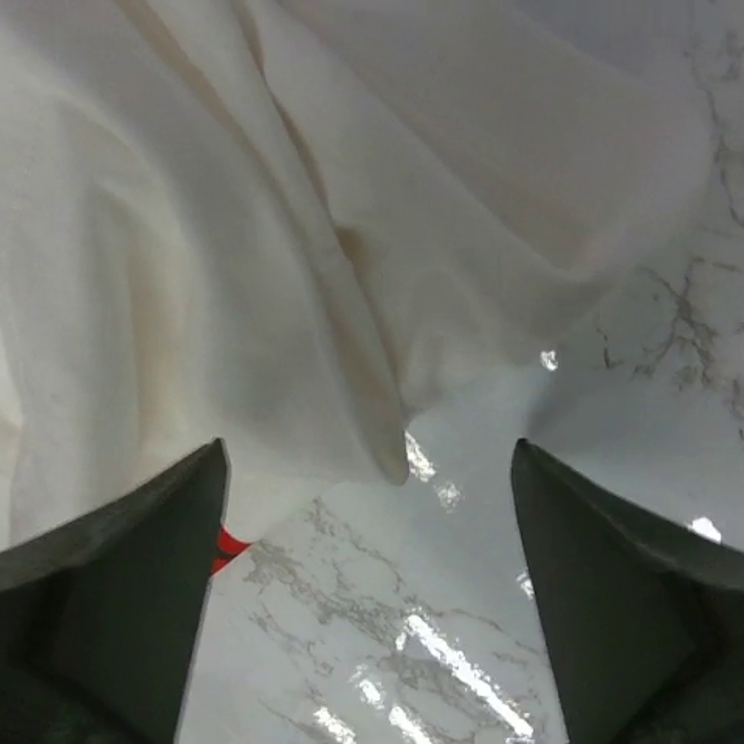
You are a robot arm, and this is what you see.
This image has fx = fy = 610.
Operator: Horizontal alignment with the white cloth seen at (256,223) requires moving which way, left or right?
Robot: left
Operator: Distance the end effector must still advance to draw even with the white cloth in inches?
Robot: 1.1
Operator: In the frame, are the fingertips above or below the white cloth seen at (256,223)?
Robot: below
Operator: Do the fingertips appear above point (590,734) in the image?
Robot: yes
